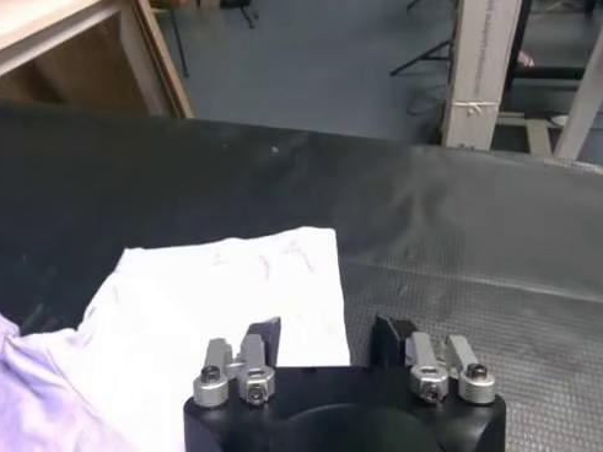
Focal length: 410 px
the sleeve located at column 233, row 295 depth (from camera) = 10.2 in
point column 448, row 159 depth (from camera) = 13.1 in
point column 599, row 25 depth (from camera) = 92.3 in
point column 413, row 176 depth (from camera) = 12.7 in
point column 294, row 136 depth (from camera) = 15.1 in
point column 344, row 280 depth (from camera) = 10.3 in
